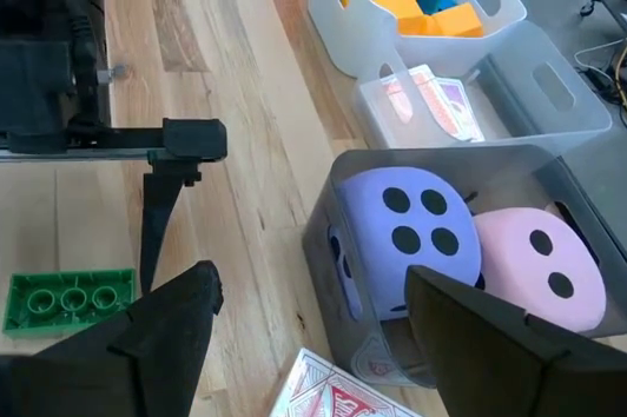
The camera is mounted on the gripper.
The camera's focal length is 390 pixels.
Operator: To separate the purple die located at column 410, row 223 from the green block located at column 59, row 302 by inserting the gripper between them, on which side of the purple die located at column 410, row 223 does it enter in the image, right or left?
Robot: Left
Operator: Trimming the picture strip by strip from its bottom, does the green block located at column 59, row 302 survive longer than the purple die located at column 410, row 223?
Robot: No
Operator: To push the green block located at column 59, row 302 off the nearer of the photo's left and right edges, which side of it do I poke, left or right?
Robot: Right
Operator: If the purple die located at column 410, row 223 were shoved sideways into the pink die located at column 541, row 272, which side of the purple die located at column 410, row 223 would take the hit, right or left, as the camera sees it?
Robot: Right
Operator: Turn the image a quarter turn anticlockwise: which of the purple die located at column 410, row 223 or the green block located at column 59, row 302 is then nearer the left-hand edge?
Robot: The purple die
